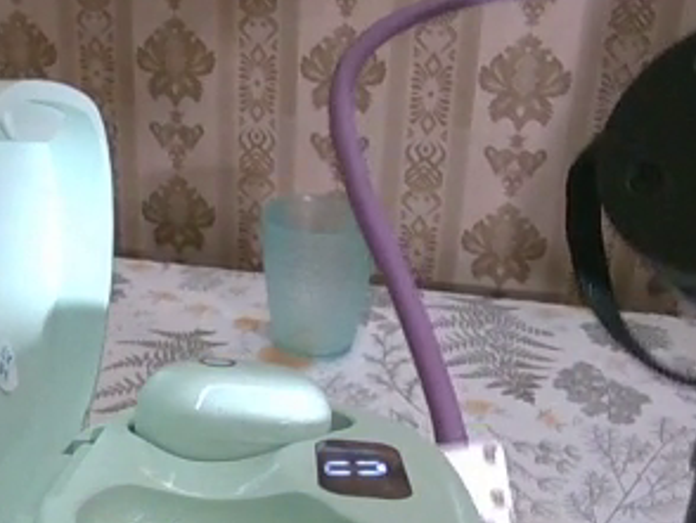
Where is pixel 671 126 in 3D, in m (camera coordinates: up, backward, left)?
(0.027, -0.191, -0.063)

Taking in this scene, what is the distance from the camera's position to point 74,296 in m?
0.107

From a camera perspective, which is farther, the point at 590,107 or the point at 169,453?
the point at 590,107

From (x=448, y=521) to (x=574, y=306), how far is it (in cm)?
73.8

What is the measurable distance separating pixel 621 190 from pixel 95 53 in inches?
25.91

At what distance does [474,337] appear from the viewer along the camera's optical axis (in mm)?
679

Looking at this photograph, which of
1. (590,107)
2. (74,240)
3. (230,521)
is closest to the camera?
(230,521)

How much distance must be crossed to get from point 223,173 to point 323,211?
176mm

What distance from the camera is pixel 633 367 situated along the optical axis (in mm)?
648

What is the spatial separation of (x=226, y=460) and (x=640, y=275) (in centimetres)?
72.6

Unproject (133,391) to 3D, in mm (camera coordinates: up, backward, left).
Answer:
(-83, -579, 138)

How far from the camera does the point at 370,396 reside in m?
0.593

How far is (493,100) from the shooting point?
74.2 cm

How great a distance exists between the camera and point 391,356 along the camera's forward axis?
0.645 metres

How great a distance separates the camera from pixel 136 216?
82.3 centimetres

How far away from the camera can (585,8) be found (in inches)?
27.86

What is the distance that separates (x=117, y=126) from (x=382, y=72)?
23.5 centimetres

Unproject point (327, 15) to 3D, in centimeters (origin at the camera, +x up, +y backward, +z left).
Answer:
(19.4, -73.3, 1.7)

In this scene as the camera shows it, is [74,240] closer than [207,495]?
No

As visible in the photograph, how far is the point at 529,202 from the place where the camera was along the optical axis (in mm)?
768

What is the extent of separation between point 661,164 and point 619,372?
47.9 cm

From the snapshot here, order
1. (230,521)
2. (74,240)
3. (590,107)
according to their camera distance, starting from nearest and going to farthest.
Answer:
1. (230,521)
2. (74,240)
3. (590,107)

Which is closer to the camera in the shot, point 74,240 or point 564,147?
point 74,240
